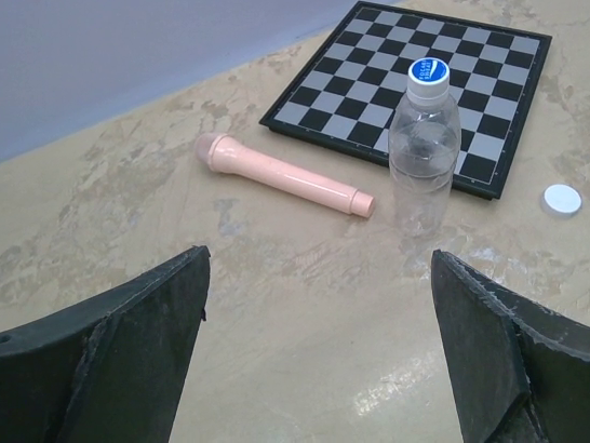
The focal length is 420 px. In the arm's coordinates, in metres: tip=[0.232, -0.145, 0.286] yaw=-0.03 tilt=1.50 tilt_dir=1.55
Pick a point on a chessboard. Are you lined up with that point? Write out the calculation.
Chessboard: at (337, 107)
Where the gripper would land, going straight down: (366, 407)
Offset right in the picture ~ -0.023 m
Offset up in the picture ~ 0.356 m
Picture right, in the arm's axes = (cos(yaw), sin(yaw)) = (cos(-0.03), sin(-0.03)) = (1.000, -0.030)
Picture up, in the arm's axes = (-sin(yaw), cos(yaw)) = (0.030, 1.000)
Move = offset right * picture right + offset up * picture up = -0.023 * (1.000, -0.030) + 0.356 * (0.030, 1.000) = (-0.012, 0.357) m
Goal = tip + move = (0.232, -0.145) + (-0.012, 0.357) = (0.220, 0.212) m
Length of the move = sqrt((-0.012)**2 + 0.357**2) = 0.357 m
Lined up (within 0.02 m)? 0.357 >= 0.02, so no
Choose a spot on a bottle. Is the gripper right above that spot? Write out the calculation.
Bottle: at (426, 124)
Where the gripper would land, going straight down: (366, 407)
Offset right in the picture ~ 0.063 m
Offset up in the picture ~ 0.164 m
Picture right, in the arm's axes = (cos(yaw), sin(yaw)) = (cos(-0.03), sin(-0.03)) = (1.000, -0.030)
Picture up, in the arm's axes = (-sin(yaw), cos(yaw)) = (0.030, 1.000)
Move = offset right * picture right + offset up * picture up = 0.063 * (1.000, -0.030) + 0.164 * (0.030, 1.000) = (0.068, 0.162) m
Goal = tip + move = (0.232, -0.145) + (0.068, 0.162) = (0.300, 0.017) m
Length of the move = sqrt(0.068**2 + 0.162**2) = 0.176 m
Lined up (within 0.02 m)? 0.176 >= 0.02, so no
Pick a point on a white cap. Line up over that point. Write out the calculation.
White cap: at (428, 72)
Where the gripper would land, going straight down: (366, 407)
Offset right in the picture ~ 0.064 m
Offset up in the picture ~ 0.177 m
Picture right, in the arm's axes = (cos(yaw), sin(yaw)) = (cos(-0.03), sin(-0.03)) = (1.000, -0.030)
Picture up, in the arm's axes = (-sin(yaw), cos(yaw)) = (0.030, 1.000)
Move = offset right * picture right + offset up * picture up = 0.064 * (1.000, -0.030) + 0.177 * (0.030, 1.000) = (0.069, 0.175) m
Goal = tip + move = (0.232, -0.145) + (0.069, 0.175) = (0.301, 0.030) m
Length of the move = sqrt(0.069**2 + 0.175**2) = 0.188 m
Lined up to begin with (within 0.02 m)? 0.188 >= 0.02, so no
